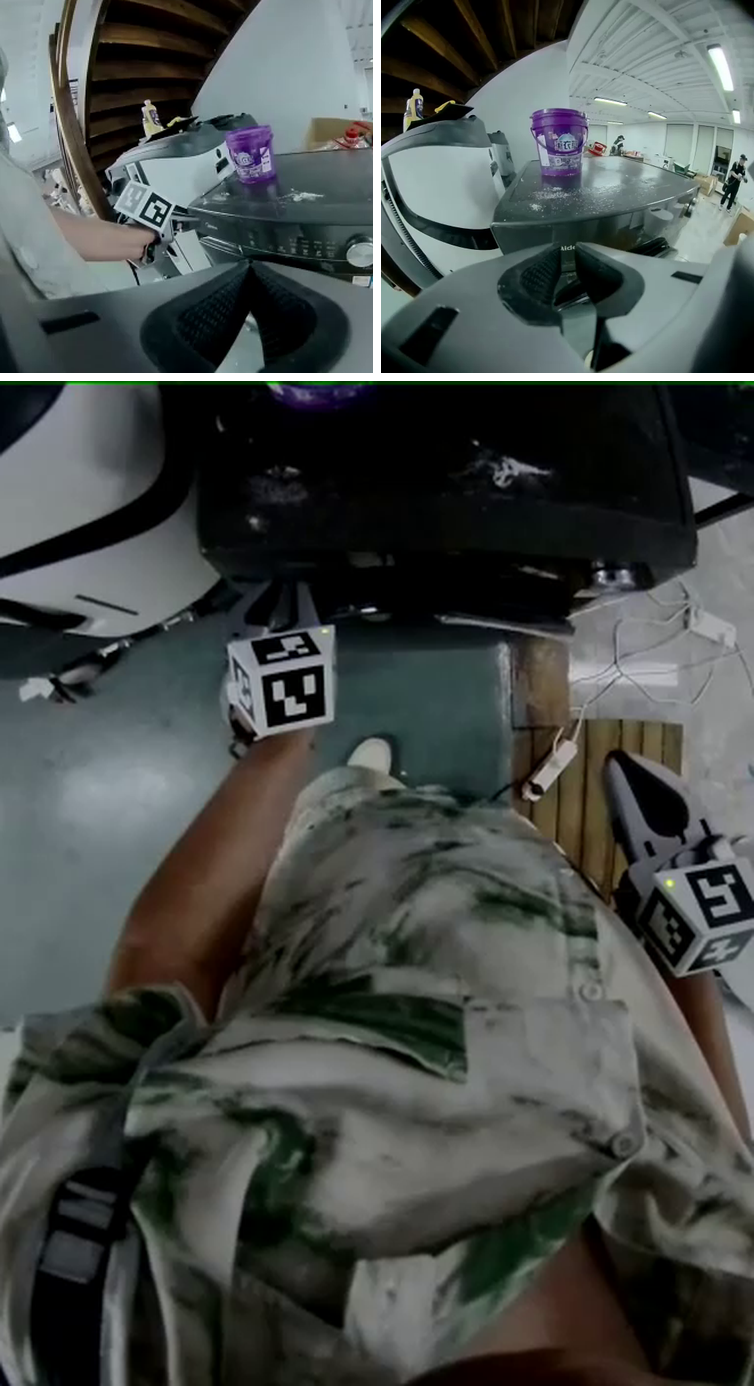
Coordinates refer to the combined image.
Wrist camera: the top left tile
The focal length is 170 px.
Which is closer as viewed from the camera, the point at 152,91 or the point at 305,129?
the point at 305,129

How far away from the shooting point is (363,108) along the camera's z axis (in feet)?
10.01

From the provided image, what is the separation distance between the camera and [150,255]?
368 mm

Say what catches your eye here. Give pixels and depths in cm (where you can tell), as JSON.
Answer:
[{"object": "dark washing machine", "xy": [340, 194], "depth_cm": 29.2}, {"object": "round knob", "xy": [363, 253], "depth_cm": 19.8}, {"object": "wooden staircase", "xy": [170, 21]}]

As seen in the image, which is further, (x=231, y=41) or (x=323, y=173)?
(x=231, y=41)

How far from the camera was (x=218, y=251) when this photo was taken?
1.781 ft

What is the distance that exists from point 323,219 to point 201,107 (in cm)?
211.9

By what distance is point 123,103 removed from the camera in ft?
5.25

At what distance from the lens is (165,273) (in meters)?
1.22

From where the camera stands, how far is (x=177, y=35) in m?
1.31

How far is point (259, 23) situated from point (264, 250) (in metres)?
2.02

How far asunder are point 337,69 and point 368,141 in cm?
79.5

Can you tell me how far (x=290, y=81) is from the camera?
1276 millimetres

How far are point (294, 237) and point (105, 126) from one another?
1859mm

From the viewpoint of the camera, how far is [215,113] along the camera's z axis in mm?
1991

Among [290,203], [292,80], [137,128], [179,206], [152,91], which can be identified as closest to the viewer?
[290,203]

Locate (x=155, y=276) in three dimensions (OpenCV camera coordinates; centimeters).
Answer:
(-33.3, 85.6, 163.0)

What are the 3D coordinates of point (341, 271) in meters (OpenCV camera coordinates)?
(0.326, 0.202, 0.255)
